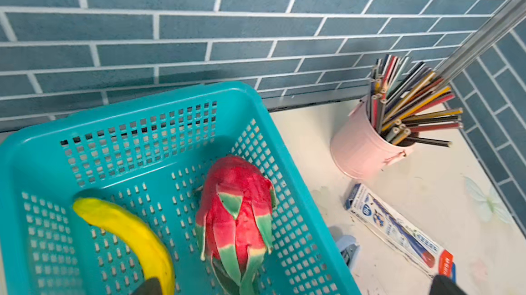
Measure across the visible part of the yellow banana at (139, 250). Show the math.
Physical size ≈ 13.3 cm
Opposite edges: (93, 198), (174, 290)
Size in pixels = √((174 − 93)² + (290 − 198)²) = 123 px
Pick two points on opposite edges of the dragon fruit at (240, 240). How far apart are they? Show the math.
Physical size ≈ 8.4 cm
Opposite edges: (196, 236), (271, 244)
Size in pixels = √((271 − 196)² + (244 − 236)²) = 75 px
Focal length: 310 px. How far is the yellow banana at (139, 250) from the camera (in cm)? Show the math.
Distance = focal length × physical size / size in pixels = 310 × 13.3 / 123 = 33.5 cm
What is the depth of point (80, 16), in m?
0.292
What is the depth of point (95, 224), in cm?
33.7
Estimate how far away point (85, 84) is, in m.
0.367
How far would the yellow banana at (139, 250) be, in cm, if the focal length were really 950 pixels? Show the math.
Distance = focal length × physical size / size in pixels = 950 × 13.3 / 123 = 102.7 cm
